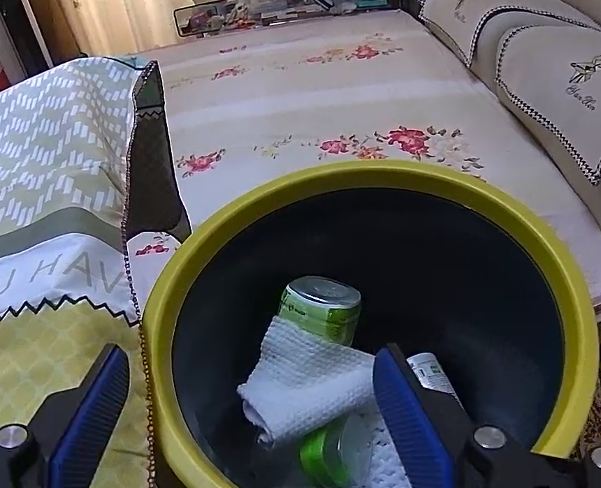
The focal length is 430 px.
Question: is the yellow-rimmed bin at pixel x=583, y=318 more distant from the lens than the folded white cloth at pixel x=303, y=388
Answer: no

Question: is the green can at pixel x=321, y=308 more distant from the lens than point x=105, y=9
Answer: no

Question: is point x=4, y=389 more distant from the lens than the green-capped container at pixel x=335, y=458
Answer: no

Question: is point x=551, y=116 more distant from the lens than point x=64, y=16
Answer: no

